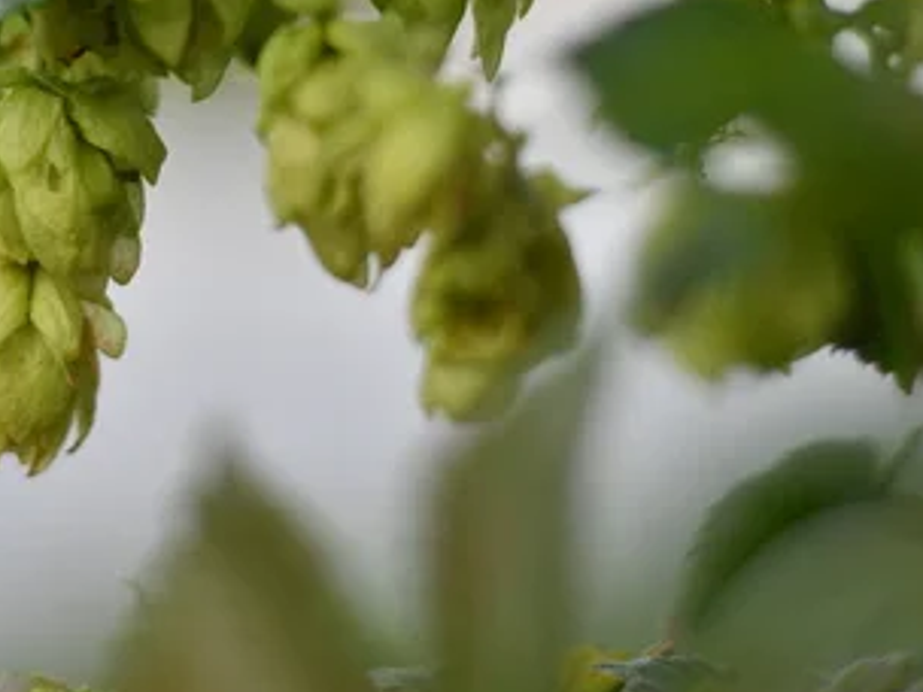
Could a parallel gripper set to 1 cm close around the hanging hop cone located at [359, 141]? No
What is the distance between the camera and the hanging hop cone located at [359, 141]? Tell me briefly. The z-distance from the camera to the hanging hop cone located at [359, 141] is 380 mm.
